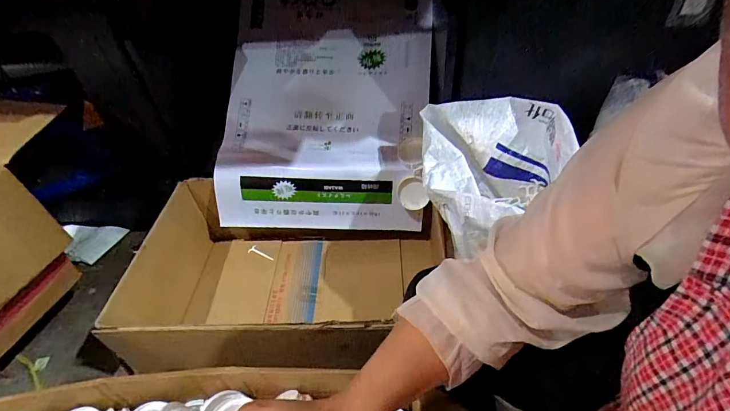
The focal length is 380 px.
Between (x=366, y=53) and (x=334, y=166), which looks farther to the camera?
(x=366, y=53)

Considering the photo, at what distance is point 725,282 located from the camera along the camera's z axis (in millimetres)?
198

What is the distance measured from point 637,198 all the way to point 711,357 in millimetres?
95

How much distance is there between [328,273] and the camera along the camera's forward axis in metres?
1.087

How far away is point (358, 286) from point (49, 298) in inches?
28.69

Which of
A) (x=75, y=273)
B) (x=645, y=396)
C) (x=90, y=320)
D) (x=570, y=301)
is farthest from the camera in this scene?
(x=90, y=320)

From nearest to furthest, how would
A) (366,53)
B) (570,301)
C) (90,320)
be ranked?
1. (570,301)
2. (90,320)
3. (366,53)

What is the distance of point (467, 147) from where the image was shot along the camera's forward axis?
883 mm

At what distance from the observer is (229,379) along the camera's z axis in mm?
555

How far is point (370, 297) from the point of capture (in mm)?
1082

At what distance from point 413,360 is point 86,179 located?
1280mm

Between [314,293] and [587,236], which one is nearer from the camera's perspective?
[587,236]

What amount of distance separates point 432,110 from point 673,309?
75.7 centimetres

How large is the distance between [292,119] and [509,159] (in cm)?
60.7

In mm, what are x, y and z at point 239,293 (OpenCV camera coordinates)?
(-350, 245, 1052)

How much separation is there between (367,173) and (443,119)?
258 millimetres

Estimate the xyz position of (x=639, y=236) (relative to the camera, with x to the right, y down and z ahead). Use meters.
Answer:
(0.174, 0.019, 0.240)

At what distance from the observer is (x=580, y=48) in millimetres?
897

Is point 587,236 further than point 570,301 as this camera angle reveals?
No

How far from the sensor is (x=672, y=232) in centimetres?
22.4

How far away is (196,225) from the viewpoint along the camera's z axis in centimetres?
112.0

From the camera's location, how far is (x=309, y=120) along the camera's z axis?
1.109 meters

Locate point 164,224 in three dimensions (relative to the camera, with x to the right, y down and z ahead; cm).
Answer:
(-58.2, 5.4, 108.7)
